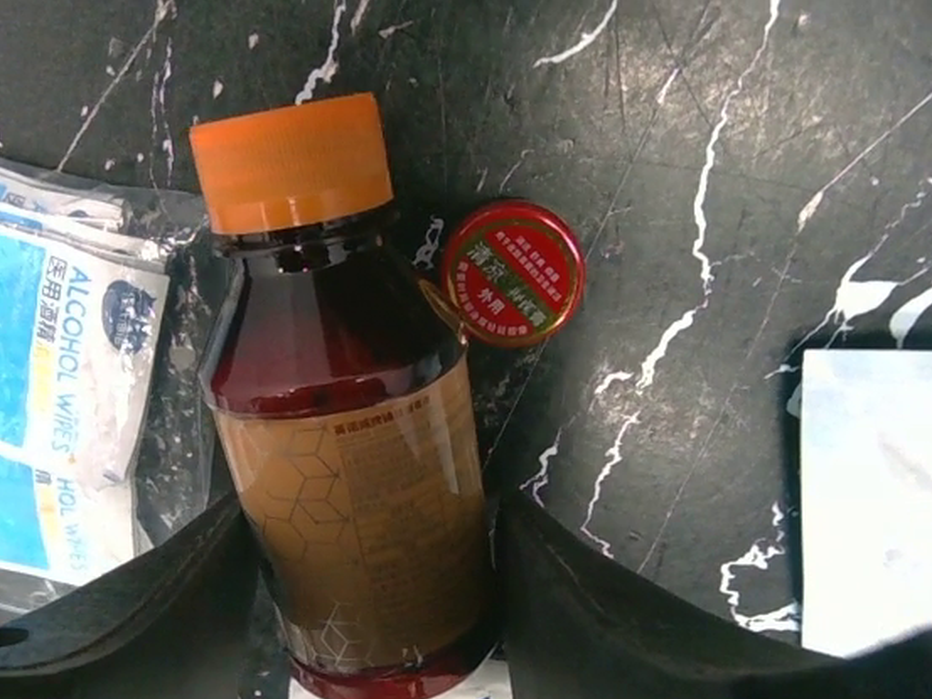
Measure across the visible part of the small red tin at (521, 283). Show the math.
True span ≈ 2.6 cm
Edges: (474, 212), (554, 333)
Span in pixels = √((554 - 474)² + (333 - 212)²) = 145 px
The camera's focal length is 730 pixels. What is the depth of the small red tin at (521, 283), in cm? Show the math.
Distance = focal length × true span / span in pixels = 730 × 2.6 / 145 = 13.1 cm
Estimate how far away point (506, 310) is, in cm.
13.1
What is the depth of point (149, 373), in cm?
14.2
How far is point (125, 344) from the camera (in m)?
0.140
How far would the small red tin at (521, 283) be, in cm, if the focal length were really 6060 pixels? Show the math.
Distance = focal length × true span / span in pixels = 6060 × 2.6 / 145 = 108.7 cm
